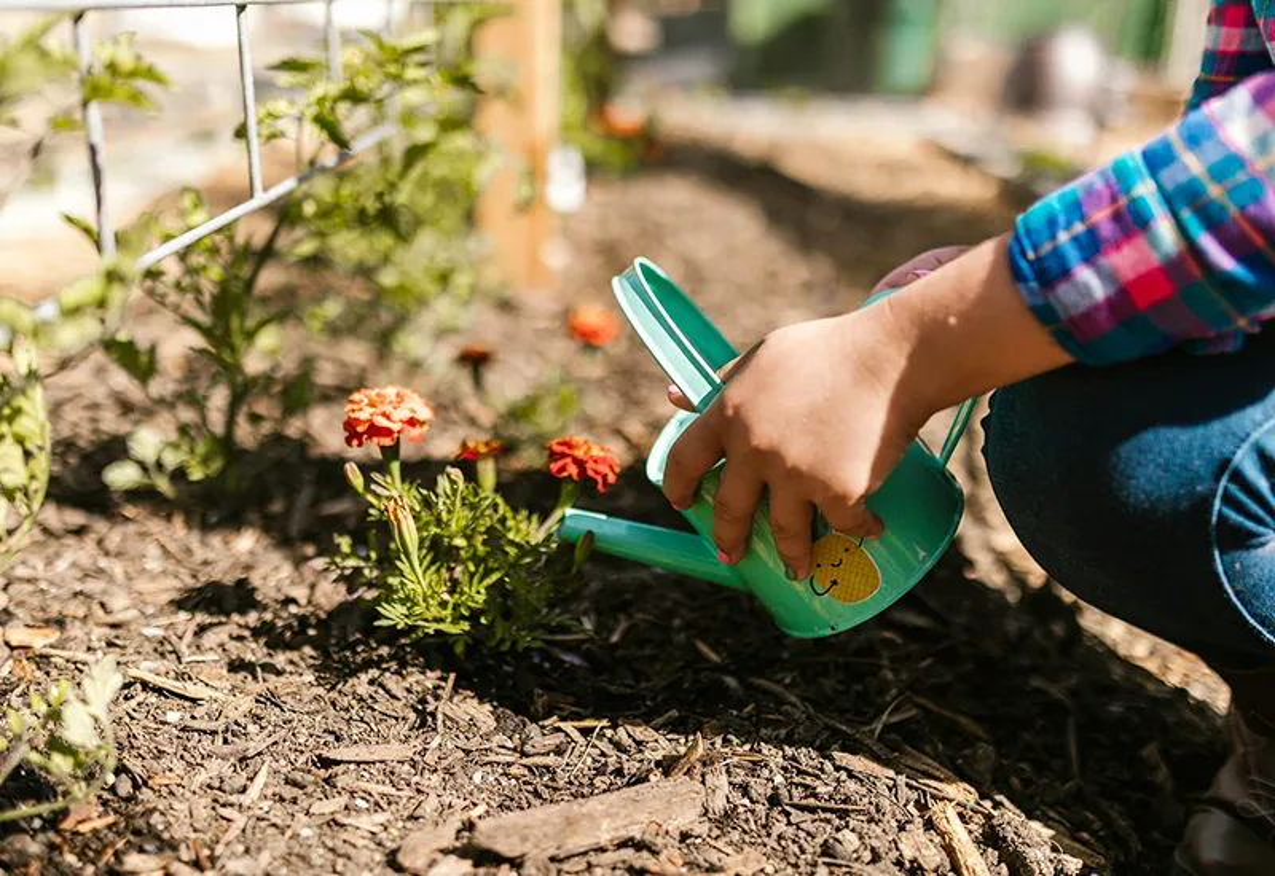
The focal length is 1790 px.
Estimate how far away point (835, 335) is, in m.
0.66
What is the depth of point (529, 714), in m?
0.80
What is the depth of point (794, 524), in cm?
69.7
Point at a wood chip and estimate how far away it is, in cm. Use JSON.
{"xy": [592, 821], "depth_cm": 71.7}
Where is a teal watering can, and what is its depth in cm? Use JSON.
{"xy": [762, 567], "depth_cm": 76.4}
